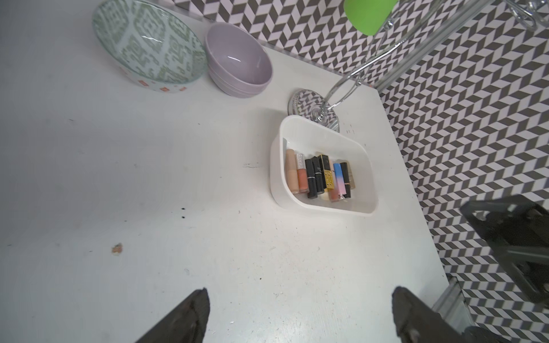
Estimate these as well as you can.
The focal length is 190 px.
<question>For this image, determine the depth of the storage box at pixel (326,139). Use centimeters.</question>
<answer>about 43.7 cm</answer>
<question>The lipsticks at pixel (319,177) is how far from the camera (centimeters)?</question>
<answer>about 41.6 cm</answer>
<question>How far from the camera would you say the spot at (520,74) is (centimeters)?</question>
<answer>about 52.9 cm</answer>
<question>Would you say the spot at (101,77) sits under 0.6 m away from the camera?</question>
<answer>yes</answer>
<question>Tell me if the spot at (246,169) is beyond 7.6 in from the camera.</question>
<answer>yes</answer>
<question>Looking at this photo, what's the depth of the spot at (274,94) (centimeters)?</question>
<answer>about 44.7 cm</answer>
